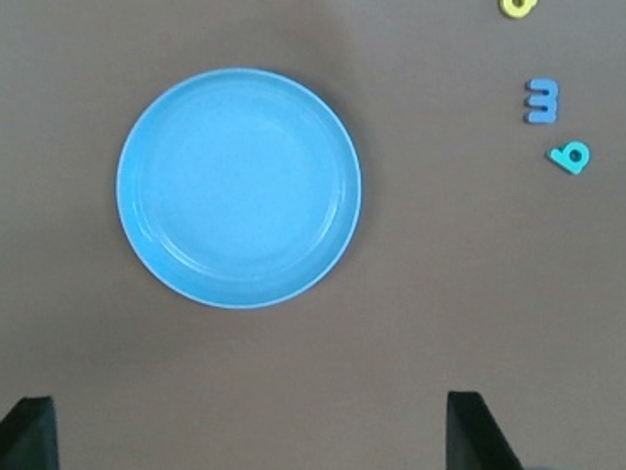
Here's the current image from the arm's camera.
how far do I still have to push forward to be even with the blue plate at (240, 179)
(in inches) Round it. 15 in.
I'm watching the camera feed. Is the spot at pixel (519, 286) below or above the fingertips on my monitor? Above.
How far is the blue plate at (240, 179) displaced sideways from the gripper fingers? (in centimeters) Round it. 4 cm to the left.
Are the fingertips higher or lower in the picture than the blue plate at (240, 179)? Lower.
